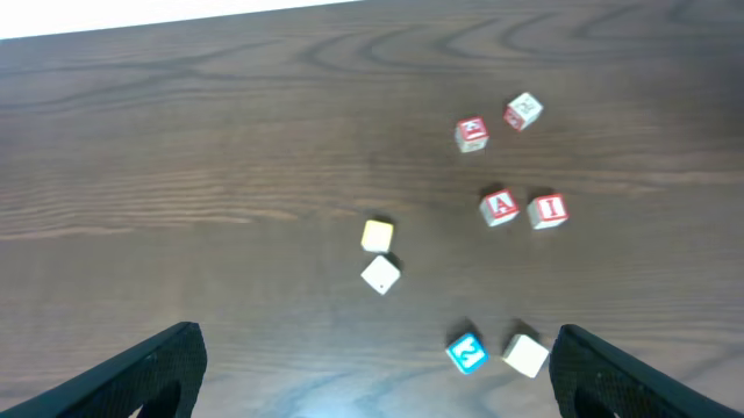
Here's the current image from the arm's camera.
Should the gripper head right in the camera's view if it wants to get sideways closer to the red-bordered cube located at 500,209?
Yes
If you convert top-origin pixel y to y-up coordinates using y' = height - y, which has the larger y', the plain pale block located at 526,354 or the red-bordered cube located at 500,209?
The red-bordered cube
Suppose someone nudged the red-bordered cube located at 500,209 farther from the gripper. In the camera's view, would it shift right or left?
Right
